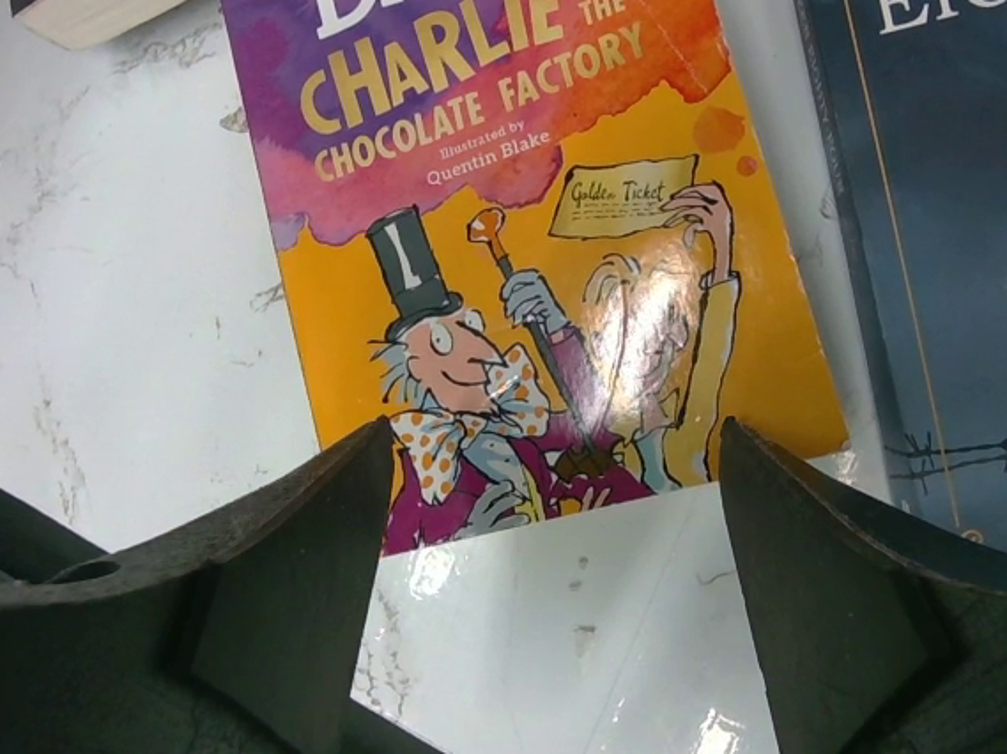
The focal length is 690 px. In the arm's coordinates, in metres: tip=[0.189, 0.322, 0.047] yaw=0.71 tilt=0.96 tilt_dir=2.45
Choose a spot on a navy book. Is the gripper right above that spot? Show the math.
Navy book: at (968, 43)
Where the gripper would land: (572, 437)
Offset right in the image ≈ 0.090 m
Offset up in the image ≈ 0.086 m
Image right, in the arm's axes = (cos(yaw), sin(yaw)) = (cos(0.71), sin(0.71)) = (0.758, 0.652)
Image up, in the arm's axes = (-sin(yaw), cos(yaw)) = (-0.652, 0.758)
Move = offset right · image right + offset up · image up = 0.090 · (0.758, 0.652) + 0.086 · (-0.652, 0.758) = (0.012, 0.124) m
Goal = tip + move = (0.189, 0.322) + (0.012, 0.124) = (0.201, 0.446) m
Distance to move = √(0.012² + 0.124²) = 0.125 m
Lined up (within 0.02 m)? 0.125 ≥ 0.02, so no
